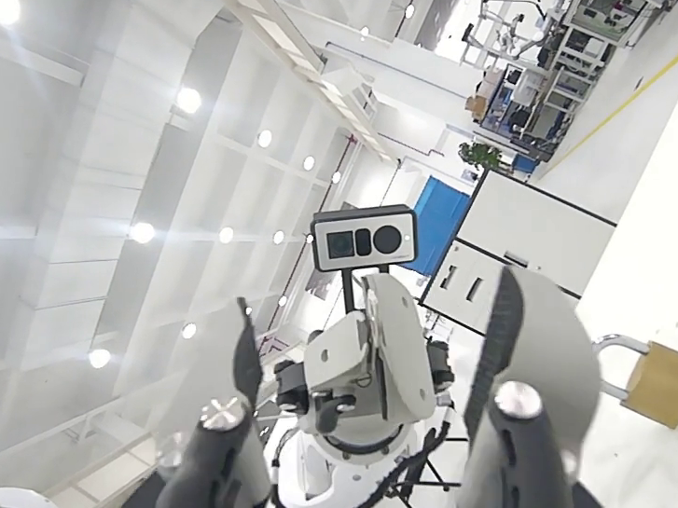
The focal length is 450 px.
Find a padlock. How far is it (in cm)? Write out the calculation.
Position in the image: (662, 384)
Edges: (626, 407), (654, 342)
Apparent size = sqrt((654 - 626)^2 + (407 - 342)^2) = 71 px
Actual size: about 4.1 cm
Depth = focal length * actual size / apparent size = 450 * 4.1 / 71 = 26.0 cm
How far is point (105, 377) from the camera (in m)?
4.496
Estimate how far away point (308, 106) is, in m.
5.495
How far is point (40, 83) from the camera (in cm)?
289.2
